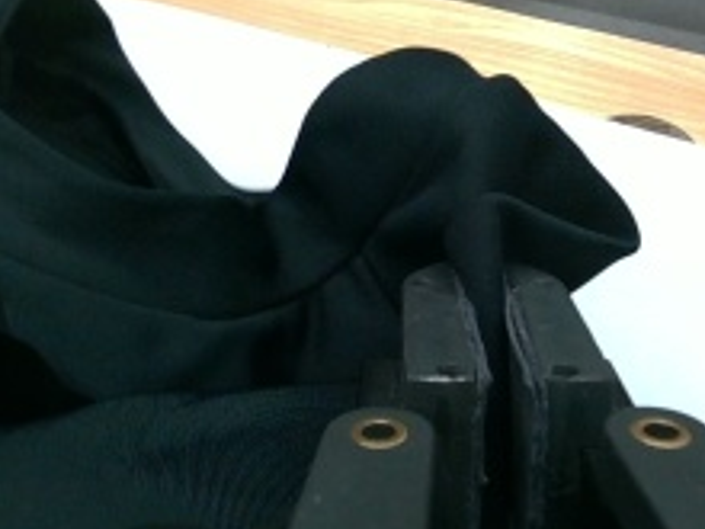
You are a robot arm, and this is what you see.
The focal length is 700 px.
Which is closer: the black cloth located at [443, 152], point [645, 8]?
black cloth located at [443, 152]
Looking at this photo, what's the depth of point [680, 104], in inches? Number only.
12.4
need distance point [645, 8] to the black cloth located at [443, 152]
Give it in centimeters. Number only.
154.4
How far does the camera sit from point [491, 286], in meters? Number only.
0.099
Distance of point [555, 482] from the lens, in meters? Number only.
0.076
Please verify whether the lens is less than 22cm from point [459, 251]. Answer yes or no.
yes
